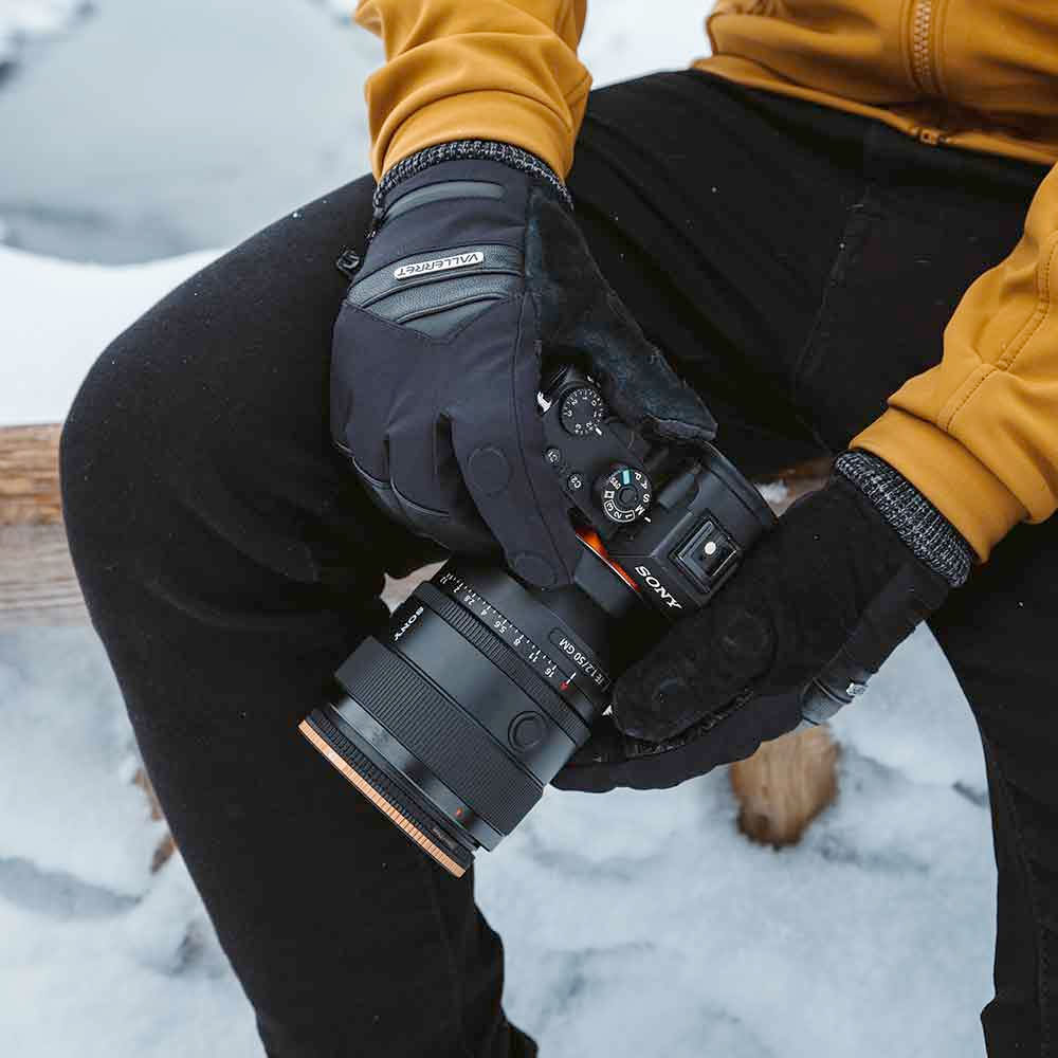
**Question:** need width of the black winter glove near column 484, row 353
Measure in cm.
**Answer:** 11.4 cm

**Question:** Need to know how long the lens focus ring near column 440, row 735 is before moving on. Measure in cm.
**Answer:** 8.6 cm

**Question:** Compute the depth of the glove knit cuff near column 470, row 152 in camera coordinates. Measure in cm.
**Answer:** 71.1 cm

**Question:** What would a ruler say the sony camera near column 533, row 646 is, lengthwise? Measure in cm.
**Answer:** 17.8 cm

